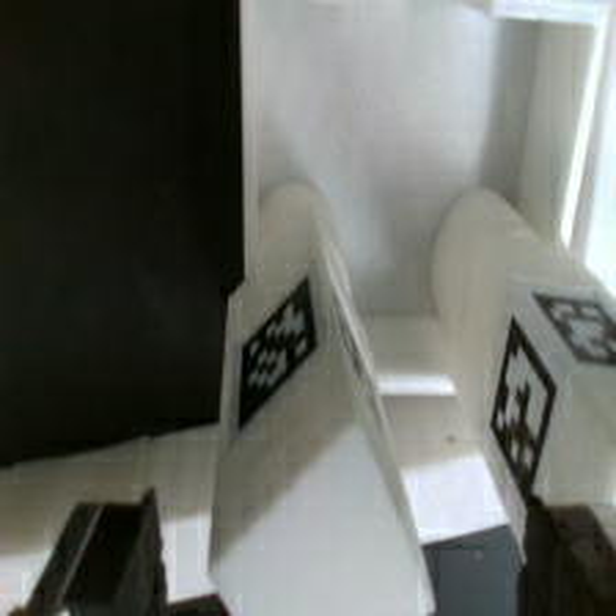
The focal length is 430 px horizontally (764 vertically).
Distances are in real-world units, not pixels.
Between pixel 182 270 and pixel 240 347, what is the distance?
5.5 cm

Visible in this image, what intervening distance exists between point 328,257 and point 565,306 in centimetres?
6.2

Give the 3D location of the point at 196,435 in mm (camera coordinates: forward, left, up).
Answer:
(170, 45, -29)

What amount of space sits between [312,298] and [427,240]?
75mm

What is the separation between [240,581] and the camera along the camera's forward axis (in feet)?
0.26

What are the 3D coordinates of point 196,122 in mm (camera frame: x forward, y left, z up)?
(144, 38, 34)

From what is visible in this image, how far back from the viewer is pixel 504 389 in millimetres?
123

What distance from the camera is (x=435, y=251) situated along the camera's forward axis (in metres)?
0.16

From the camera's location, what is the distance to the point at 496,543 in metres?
0.21

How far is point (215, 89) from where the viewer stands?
0.466 feet

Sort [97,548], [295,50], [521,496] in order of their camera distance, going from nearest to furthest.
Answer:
[97,548] < [521,496] < [295,50]

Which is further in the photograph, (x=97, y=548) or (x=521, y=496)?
(x=521, y=496)

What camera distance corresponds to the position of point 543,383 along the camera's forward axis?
10.7 cm

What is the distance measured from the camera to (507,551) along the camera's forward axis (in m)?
0.21

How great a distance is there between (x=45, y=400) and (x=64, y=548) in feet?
0.35

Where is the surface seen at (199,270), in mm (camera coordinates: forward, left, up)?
(156, 41, 7)

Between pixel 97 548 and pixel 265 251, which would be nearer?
pixel 97 548

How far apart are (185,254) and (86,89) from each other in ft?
0.14

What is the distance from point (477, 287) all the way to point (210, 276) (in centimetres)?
9.2

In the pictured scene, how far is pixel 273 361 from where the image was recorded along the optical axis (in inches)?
3.83

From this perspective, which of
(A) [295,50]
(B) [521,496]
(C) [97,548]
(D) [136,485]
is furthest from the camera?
(D) [136,485]

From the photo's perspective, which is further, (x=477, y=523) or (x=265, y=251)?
(x=477, y=523)

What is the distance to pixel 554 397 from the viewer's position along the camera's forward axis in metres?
0.10
